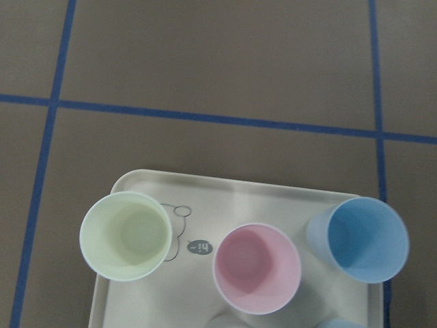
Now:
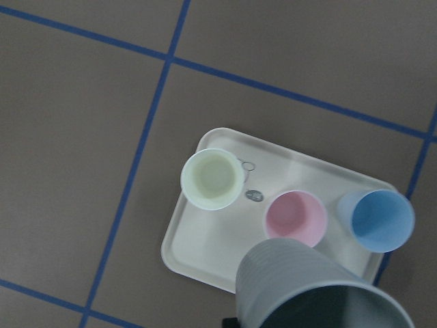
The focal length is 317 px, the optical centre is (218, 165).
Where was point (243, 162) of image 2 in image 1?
[175, 208]
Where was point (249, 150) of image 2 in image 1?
[179, 191]
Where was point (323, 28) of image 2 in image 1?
[236, 37]
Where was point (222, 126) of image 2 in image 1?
[137, 168]
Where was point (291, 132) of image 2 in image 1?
[226, 158]
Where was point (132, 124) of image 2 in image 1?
[17, 188]
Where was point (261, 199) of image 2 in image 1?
[210, 250]
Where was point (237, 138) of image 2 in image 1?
[159, 179]
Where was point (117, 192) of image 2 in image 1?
[5, 287]
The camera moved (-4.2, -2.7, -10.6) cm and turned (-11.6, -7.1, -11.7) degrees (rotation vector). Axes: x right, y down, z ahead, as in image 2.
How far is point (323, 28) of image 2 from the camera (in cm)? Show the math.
In image 1: (236, 37)
Lens distortion: small
Without the rotation = (236, 37) rotated by (11.6, 7.1, 11.7) degrees = (316, -37)
Shift in y = -37 - 28 = -65 px
Pixels from centre = -37 - 165 = -202 px
Depth = (focal length × move down - pixels from centre × move ahead) / shift = (317 × (-2.7) - (-202) × (-10.6)) / (-65) = (-855.9 - 2141.2) / (-65) = -2997.1 / (-65) = 46.1 cm
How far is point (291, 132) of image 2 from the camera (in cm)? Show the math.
In image 1: (226, 158)
Lens distortion: small
Without the rotation = (226, 158) rotated by (11.6, 7.1, 11.7) degrees = (274, 98)
Shift in y = 98 - 132 = -34 px
Pixels from centre = 98 - 165 = -67 px
Depth = (focal length × move down - pixels from centre × move ahead) / shift = (317 × (-2.7) - (-67) × (-10.6)) / (-34) = (-855.9 - 710.2) / (-34) = -1566.1 / (-34) = 46.1 cm
